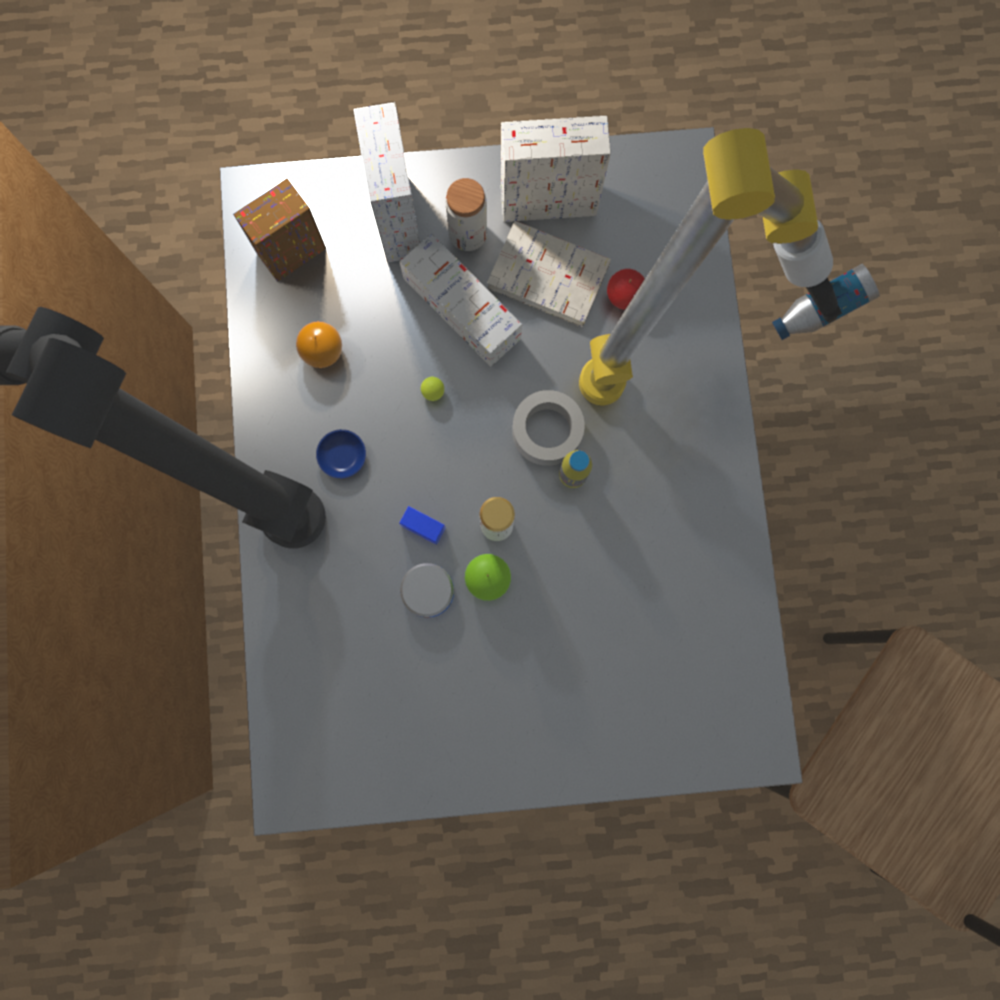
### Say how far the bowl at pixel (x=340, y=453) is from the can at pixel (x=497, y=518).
1.0 ft.

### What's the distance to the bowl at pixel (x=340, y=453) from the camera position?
5.3 ft.

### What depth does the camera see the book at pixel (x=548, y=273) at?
5.3 ft.

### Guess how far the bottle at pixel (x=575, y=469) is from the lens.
4.9 ft.

